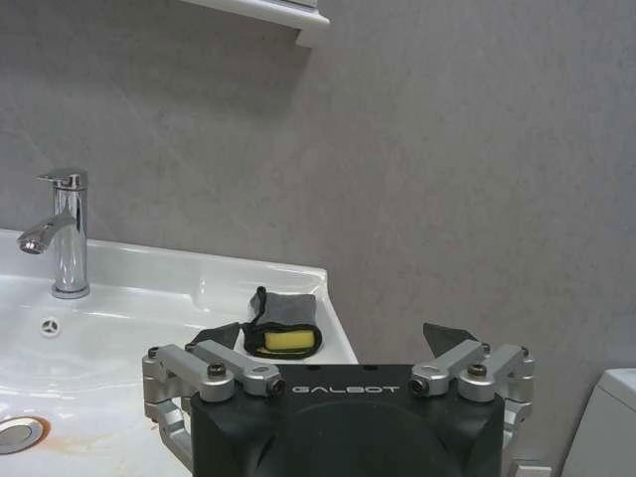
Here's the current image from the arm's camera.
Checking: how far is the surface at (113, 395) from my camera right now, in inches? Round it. The z-distance from the camera to the surface at (113, 395) is 21 inches.
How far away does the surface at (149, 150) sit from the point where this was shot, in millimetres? Relative to the camera, the surface at (149, 150) sits at a depth of 623 millimetres.
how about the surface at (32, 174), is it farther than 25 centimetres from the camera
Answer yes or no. Yes
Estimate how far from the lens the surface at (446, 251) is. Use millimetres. The distance from the camera to the surface at (446, 251) is 750 millimetres.
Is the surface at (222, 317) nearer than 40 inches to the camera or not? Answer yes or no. Yes
